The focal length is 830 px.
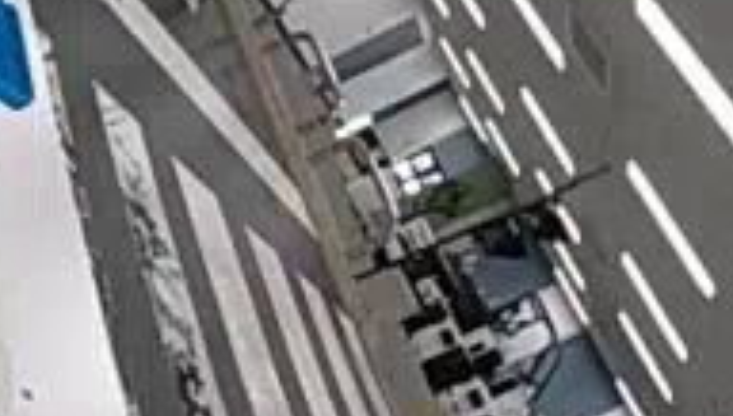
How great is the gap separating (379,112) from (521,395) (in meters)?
3.469

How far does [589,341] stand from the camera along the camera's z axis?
9.029 m

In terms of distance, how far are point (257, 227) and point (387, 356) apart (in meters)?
2.680

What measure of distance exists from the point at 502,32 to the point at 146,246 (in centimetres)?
498.7

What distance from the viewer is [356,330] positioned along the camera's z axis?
23.200 ft

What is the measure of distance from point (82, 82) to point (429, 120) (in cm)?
486.1

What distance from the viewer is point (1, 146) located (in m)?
0.682

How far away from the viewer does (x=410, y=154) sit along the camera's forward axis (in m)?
7.832

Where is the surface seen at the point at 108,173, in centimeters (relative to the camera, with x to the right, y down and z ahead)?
(-99.9, -13.4, 313.6)

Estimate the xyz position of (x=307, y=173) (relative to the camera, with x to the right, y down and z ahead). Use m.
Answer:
(-0.545, -0.312, 7.434)

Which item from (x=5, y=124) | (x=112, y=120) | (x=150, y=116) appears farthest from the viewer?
(x=150, y=116)

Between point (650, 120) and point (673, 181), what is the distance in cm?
49.5

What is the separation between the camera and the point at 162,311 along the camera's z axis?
118.49 inches

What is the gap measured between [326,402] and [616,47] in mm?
3112

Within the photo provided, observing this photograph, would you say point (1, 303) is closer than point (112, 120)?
Yes

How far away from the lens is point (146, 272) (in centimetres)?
304.5

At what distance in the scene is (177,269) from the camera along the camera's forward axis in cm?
336.2

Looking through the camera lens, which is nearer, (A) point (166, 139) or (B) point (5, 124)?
(B) point (5, 124)

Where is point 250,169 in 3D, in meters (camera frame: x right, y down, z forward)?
(-0.840, -0.275, 5.872)

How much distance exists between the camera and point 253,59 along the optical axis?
719.2 centimetres

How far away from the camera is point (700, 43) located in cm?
451.1

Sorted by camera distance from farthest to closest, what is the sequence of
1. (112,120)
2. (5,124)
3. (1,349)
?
1. (112,120)
2. (5,124)
3. (1,349)
